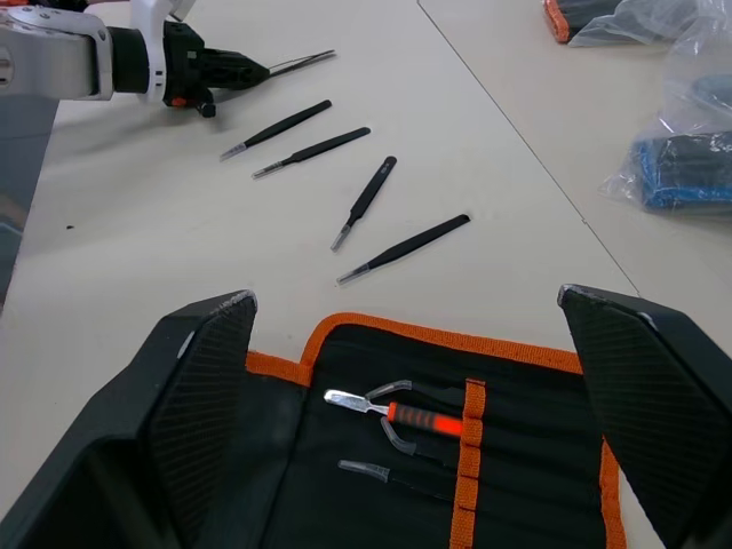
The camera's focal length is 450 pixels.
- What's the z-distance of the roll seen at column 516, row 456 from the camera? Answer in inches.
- 8.7 inches
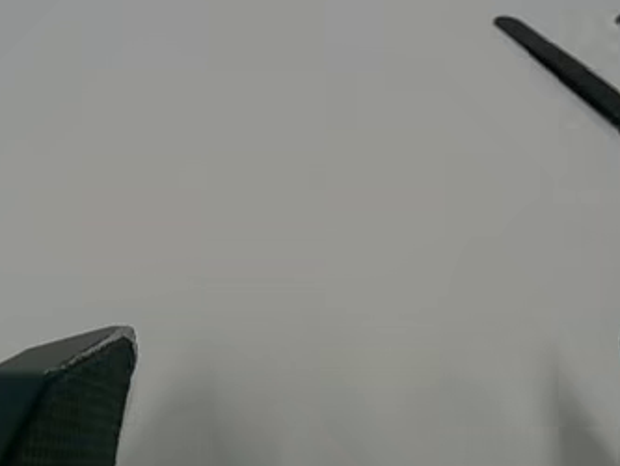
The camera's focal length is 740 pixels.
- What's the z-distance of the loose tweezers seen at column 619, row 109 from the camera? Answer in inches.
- 7.8 inches
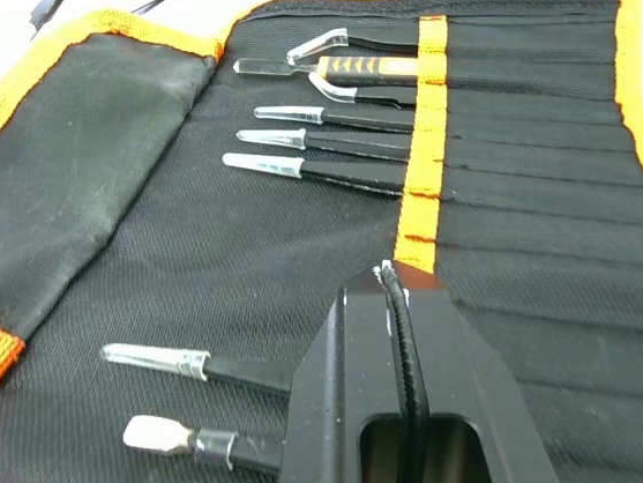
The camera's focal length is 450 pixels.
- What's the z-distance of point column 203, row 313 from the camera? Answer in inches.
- 4.3 inches
